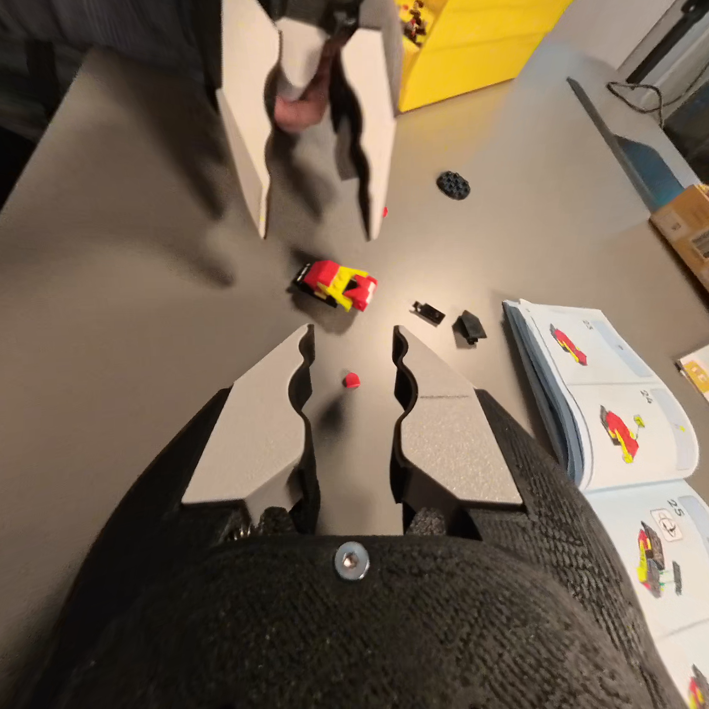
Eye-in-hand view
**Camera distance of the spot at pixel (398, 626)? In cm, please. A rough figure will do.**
4 cm

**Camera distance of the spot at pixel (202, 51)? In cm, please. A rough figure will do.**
13 cm

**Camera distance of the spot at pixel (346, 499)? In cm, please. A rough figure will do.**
15 cm

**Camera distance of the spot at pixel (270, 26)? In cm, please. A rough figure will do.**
14 cm

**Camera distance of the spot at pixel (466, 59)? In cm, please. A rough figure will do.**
30 cm

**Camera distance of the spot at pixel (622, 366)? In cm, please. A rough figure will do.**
22 cm

